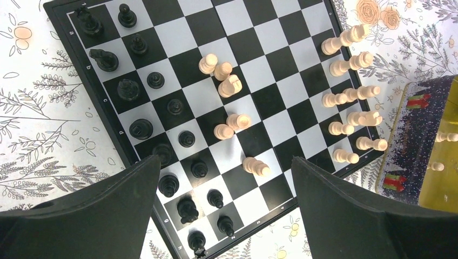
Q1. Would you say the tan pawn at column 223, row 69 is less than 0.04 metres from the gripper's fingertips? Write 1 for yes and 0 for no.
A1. 0

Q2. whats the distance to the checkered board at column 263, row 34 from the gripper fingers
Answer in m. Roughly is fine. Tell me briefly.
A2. About 0.16 metres from the checkered board.

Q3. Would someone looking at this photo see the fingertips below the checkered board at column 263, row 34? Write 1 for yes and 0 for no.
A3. 1.

